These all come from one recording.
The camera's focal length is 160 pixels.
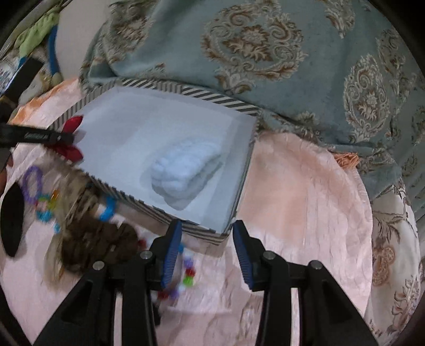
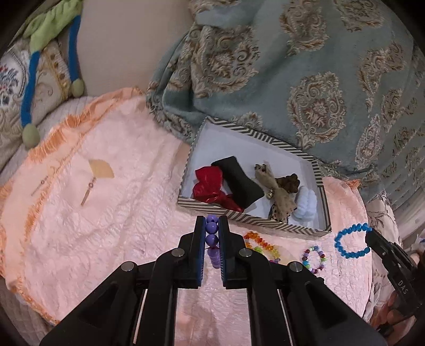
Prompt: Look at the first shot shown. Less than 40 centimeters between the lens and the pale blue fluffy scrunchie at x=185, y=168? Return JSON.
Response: {"value": true}

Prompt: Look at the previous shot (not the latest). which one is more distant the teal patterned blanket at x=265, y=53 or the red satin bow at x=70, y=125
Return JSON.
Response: {"value": "teal patterned blanket"}

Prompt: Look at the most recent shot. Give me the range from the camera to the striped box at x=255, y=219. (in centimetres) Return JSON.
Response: {"value_cm": 25.7}

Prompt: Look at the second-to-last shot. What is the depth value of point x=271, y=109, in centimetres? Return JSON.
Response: {"value_cm": 27.3}

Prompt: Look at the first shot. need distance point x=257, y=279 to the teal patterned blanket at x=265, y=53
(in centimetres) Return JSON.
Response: {"value_cm": 34.2}

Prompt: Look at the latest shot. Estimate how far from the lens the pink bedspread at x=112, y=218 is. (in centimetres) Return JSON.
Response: {"value_cm": 21.5}

